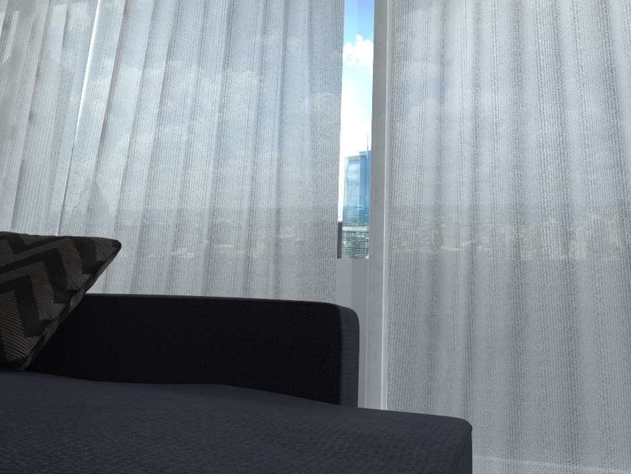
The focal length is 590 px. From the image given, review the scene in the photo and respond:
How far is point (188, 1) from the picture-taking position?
91.5 inches

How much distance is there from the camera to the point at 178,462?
54cm

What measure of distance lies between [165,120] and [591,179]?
58.7 inches

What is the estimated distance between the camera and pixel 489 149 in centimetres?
186

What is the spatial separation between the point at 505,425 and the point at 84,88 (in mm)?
1991

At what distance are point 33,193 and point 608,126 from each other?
210 cm

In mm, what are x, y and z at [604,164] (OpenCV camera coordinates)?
(843, -212, 1722)

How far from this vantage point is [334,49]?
2.10 metres

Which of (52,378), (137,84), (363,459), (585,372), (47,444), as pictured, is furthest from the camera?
(137,84)

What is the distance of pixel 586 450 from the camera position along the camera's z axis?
1.61 m

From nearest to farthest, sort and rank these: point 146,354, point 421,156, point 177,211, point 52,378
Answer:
1. point 52,378
2. point 146,354
3. point 421,156
4. point 177,211

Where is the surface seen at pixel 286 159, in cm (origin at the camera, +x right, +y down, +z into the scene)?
(-10, -27, 204)

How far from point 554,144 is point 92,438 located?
1587mm

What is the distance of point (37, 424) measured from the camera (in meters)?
0.62

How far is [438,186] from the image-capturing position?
180 cm

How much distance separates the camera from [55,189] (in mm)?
2337

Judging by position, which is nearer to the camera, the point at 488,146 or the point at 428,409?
the point at 428,409

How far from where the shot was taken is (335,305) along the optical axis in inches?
50.0

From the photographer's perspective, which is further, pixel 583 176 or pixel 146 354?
pixel 583 176

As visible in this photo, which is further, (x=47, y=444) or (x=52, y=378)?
(x=52, y=378)

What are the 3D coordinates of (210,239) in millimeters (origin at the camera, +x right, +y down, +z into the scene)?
(-365, 7, 2060)

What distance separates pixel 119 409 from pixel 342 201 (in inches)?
56.8

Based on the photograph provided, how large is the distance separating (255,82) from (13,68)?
3.85 feet
